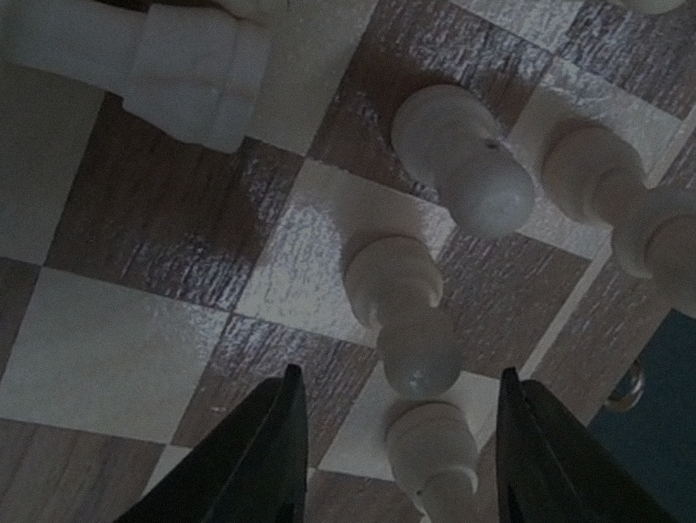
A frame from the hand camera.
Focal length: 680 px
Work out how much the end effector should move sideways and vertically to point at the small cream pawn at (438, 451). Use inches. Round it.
0 inches right, 1 inch down
